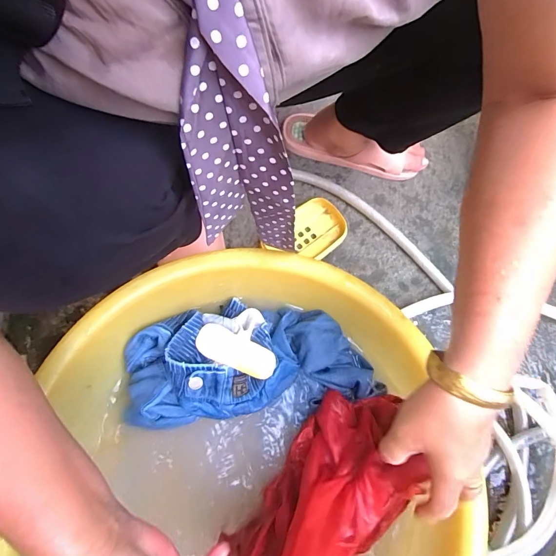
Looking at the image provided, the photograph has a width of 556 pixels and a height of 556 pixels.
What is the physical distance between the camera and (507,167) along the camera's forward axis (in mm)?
254

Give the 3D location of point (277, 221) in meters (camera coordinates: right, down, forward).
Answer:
(0.000, -0.051, 0.326)

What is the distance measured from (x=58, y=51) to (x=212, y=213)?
0.139m

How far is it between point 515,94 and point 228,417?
1.417 ft

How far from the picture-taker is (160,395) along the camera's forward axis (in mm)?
435

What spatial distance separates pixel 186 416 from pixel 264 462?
0.371ft

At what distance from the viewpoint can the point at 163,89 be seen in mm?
174

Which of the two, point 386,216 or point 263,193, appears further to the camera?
point 386,216

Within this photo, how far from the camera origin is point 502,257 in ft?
0.832

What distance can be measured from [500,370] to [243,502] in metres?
0.332

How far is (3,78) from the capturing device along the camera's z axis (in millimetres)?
156

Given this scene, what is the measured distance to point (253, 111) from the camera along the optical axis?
0.659ft

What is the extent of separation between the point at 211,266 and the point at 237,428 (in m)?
0.207

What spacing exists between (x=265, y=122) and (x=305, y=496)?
0.345 m

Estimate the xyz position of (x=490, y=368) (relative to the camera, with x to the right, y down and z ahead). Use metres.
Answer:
(0.152, 0.065, 0.256)

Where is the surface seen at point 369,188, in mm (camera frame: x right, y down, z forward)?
(169, -164, 664)

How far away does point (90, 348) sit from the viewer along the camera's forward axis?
411 millimetres

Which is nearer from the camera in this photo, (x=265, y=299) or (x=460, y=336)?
(x=460, y=336)

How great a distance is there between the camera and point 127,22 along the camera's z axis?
14.9 centimetres

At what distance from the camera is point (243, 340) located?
438mm

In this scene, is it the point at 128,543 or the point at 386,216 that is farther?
the point at 386,216

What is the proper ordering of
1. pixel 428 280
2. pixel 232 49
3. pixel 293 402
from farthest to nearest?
pixel 428 280
pixel 293 402
pixel 232 49

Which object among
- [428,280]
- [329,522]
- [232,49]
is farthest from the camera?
[428,280]
